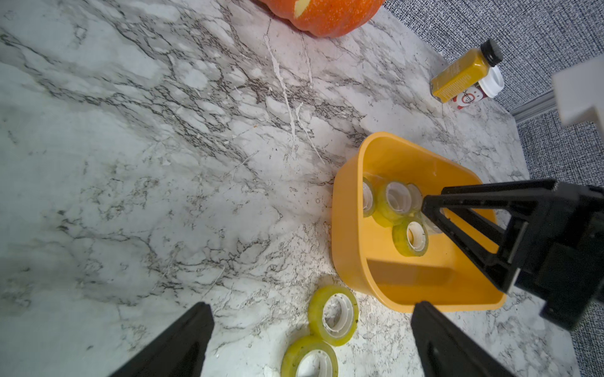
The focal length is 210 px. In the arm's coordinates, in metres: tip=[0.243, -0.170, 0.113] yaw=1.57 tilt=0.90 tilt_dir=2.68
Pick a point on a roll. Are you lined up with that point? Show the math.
Roll: at (336, 335)
Where the gripper would land, going straight down: (250, 288)
Gap right in the image ≈ 0.077 m
Gap up in the image ≈ -0.040 m
Image right, in the arm's axes = (cos(yaw), sin(yaw)) = (cos(1.57), sin(1.57)) = (0.001, 1.000)
Image up, in the arm's axes = (-sin(yaw), cos(yaw)) = (-1.000, 0.001)
Move = gap right × image right + gap up × image up = 0.077 × (0.001, 1.000) + (-0.040) × (-1.000, 0.001) = (0.040, 0.077) m
Goal = tip + move = (0.243, -0.170) + (0.040, 0.077) = (0.283, -0.093) m
Distance to move = √(0.040² + 0.077²) = 0.087 m
Lined up (within 0.02 m)? 0.087 ≥ 0.02, so no
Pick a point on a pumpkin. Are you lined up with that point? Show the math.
Pumpkin: at (326, 17)
Where the gripper would land, going straight down: (250, 288)
Gap right in the image ≈ 0.050 m
Gap up in the image ≈ 0.266 m
Image right, in the arm's axes = (cos(yaw), sin(yaw)) = (cos(1.57), sin(1.57)) = (0.001, 1.000)
Image up, in the arm's axes = (-sin(yaw), cos(yaw)) = (-1.000, 0.001)
Move = gap right × image right + gap up × image up = 0.050 × (0.001, 1.000) + 0.266 × (-1.000, 0.001) = (-0.266, 0.050) m
Goal = tip + move = (0.243, -0.170) + (-0.266, 0.050) = (-0.023, -0.120) m
Distance to move = √((-0.266)² + 0.050²) = 0.271 m
Lined up (within 0.02 m)? 0.271 ≥ 0.02, so no
